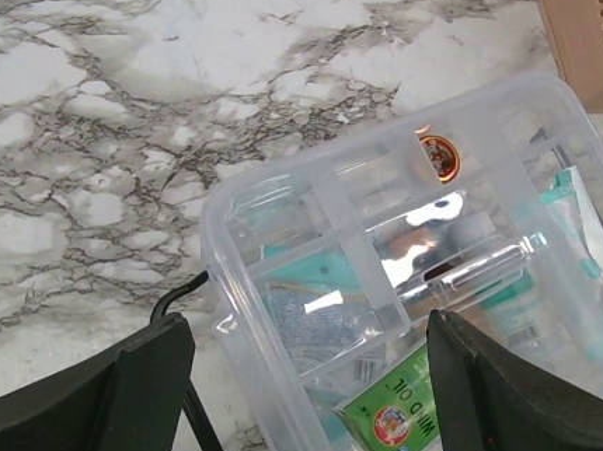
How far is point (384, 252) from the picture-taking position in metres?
0.228

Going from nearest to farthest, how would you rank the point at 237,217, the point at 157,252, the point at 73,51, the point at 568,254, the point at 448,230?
the point at 237,217
the point at 448,230
the point at 568,254
the point at 157,252
the point at 73,51

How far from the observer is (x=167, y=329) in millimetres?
128

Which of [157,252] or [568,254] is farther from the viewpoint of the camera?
[157,252]

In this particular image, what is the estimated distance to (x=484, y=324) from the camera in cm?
23.6

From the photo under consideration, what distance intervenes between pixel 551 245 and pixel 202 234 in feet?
0.536

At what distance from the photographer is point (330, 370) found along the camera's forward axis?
20.8 cm

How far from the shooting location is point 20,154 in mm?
334

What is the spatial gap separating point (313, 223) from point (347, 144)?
0.040m

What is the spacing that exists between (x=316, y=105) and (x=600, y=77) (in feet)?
0.733

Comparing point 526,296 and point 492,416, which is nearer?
point 492,416

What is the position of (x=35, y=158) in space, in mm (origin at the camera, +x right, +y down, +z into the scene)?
(-157, -39, 336)

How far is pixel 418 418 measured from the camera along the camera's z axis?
0.212 metres

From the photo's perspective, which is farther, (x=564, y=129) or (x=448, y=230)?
(x=564, y=129)

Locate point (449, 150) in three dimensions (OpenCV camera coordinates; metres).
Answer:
(0.070, -0.035, 0.257)

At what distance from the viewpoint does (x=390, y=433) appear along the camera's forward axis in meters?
0.208

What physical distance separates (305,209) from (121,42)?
0.221 meters

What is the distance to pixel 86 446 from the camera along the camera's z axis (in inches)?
3.39

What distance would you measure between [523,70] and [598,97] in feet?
0.204

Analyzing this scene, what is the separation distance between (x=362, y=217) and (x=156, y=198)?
0.162 metres

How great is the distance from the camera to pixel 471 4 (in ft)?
1.498

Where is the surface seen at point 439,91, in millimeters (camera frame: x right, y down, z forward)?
(106, -102, 421)

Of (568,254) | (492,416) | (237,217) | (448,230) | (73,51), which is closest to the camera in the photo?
(492,416)
